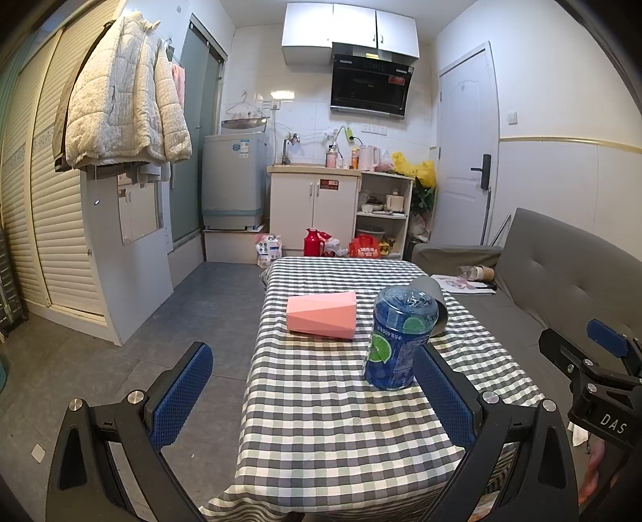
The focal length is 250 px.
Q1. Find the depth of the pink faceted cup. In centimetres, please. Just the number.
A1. 32.6

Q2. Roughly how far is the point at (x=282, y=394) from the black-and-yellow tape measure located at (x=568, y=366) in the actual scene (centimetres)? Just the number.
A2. Black-and-yellow tape measure not found

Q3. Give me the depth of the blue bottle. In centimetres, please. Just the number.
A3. 22.5

